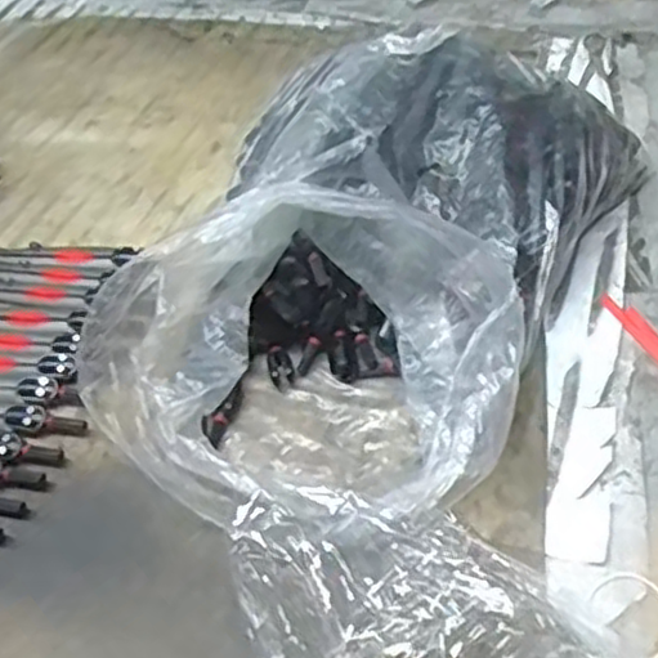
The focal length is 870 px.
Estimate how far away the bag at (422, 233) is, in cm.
45.9
